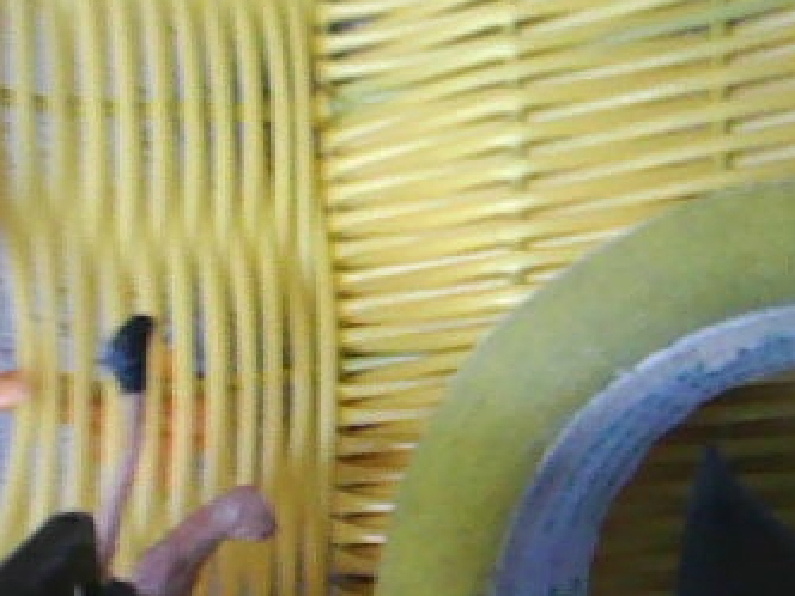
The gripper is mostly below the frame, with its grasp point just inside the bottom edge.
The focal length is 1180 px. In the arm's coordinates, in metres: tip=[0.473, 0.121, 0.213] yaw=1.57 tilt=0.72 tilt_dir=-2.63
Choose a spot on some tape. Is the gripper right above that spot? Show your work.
Tape: at (453, 511)
Where the gripper would land: (495, 586)
Error right in the picture: about -0.004 m
Error up in the picture: about 0.009 m
Picture right, in the arm's axes = (cos(yaw), sin(yaw)) = (cos(1.57), sin(1.57)) = (0.001, 1.000)
Picture up, in the arm's axes = (-sin(yaw), cos(yaw)) = (-1.000, 0.001)
Move = error right * picture right + error up * picture up = -0.004 * (0.001, 1.000) + 0.009 * (-1.000, 0.001) = (-0.009, -0.004) m
Goal = tip + move = (0.473, 0.121) + (-0.009, -0.004) = (0.464, 0.117) m
Length of the move = sqrt((-0.009)^2 + (-0.004)^2) = 0.010 m
Lined up (within 0.02 m)? 0.010 < 0.02, so yes
